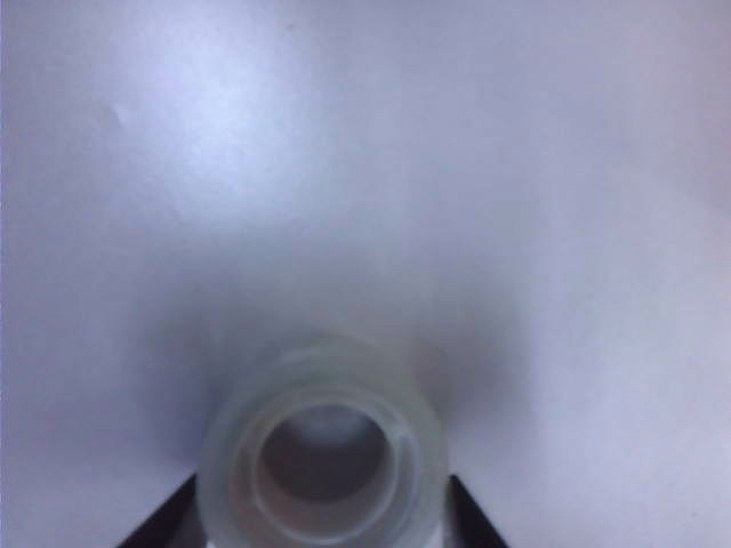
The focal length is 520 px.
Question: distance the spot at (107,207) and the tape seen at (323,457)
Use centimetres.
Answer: ~6.7 centimetres

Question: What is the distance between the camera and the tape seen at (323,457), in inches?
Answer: ~4.3 inches

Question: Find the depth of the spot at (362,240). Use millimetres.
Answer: ~111 millimetres

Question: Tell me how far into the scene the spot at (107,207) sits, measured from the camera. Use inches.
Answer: ~4.1 inches

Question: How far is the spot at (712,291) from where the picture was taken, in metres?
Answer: ~0.123 metres

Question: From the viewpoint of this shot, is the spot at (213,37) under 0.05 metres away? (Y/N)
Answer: N

